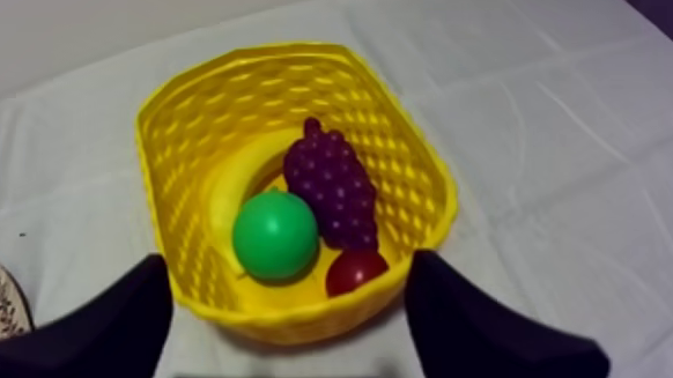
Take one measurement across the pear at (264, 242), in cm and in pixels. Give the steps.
Physical span ≈ 6.3 cm
Endpoints: (235, 256), (315, 220)
Span in the image = √((315 − 235)² + (256 − 220)²) = 88 px
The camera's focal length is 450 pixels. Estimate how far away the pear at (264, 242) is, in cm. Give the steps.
Distance from the camera = focal length × physical span ÷ span in the image = 450 × 6.3 ÷ 88 = 32.2 cm
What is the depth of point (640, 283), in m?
0.308
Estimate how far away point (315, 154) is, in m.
0.355
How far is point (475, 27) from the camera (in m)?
0.531
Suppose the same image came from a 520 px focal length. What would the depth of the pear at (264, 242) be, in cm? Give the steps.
Distance from the camera = focal length × physical span ÷ span in the image = 520 × 6.3 ÷ 88 = 37.2 cm
